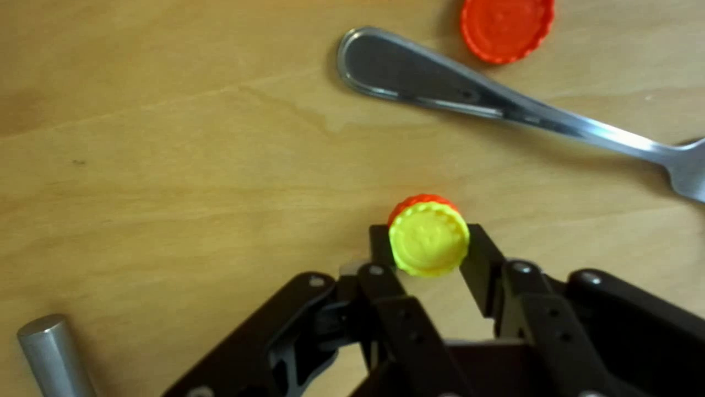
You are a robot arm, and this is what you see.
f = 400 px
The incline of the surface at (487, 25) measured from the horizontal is 2 degrees.
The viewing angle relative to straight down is 25 degrees.
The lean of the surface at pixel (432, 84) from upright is 87 degrees.
